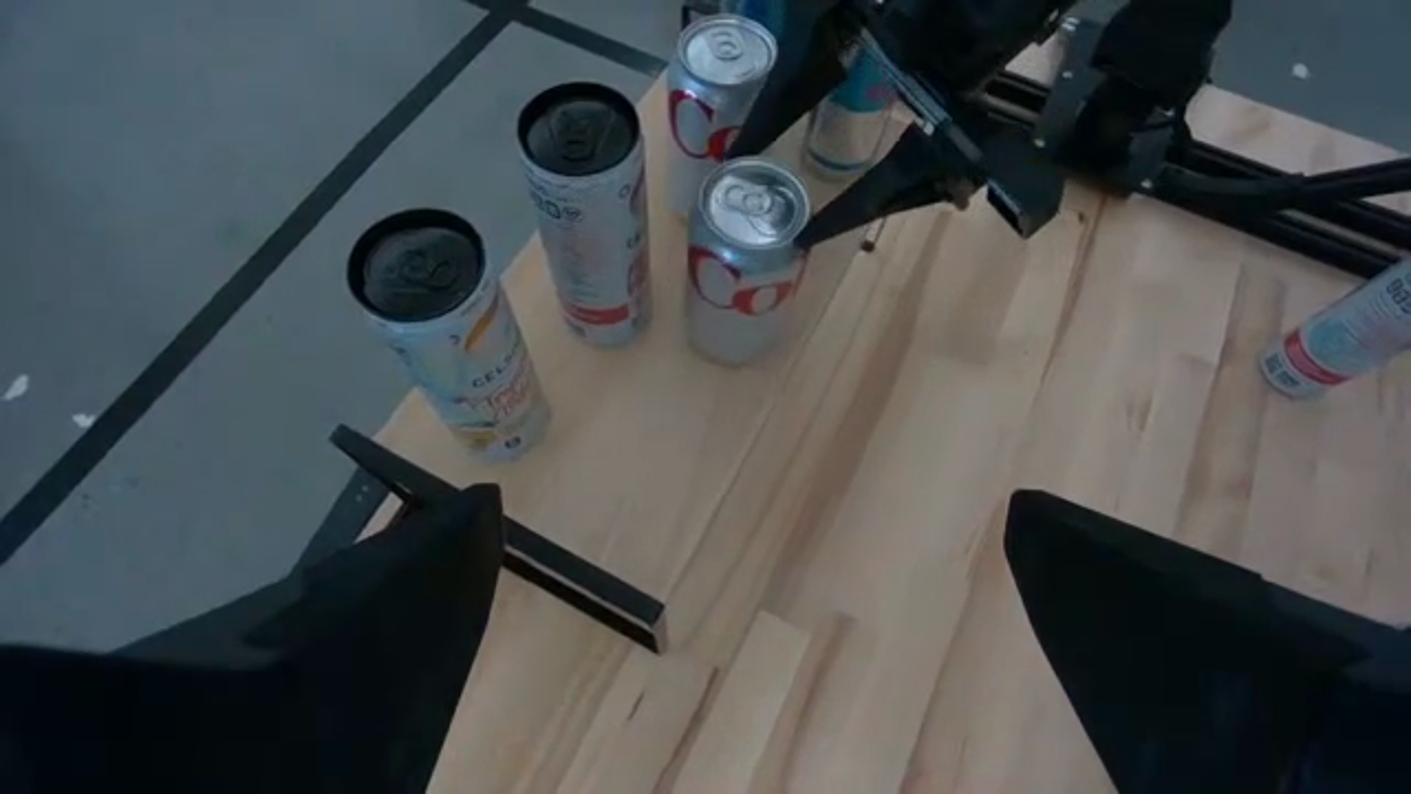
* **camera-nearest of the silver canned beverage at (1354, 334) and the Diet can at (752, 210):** The Diet can
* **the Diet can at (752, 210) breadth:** 5.8 cm
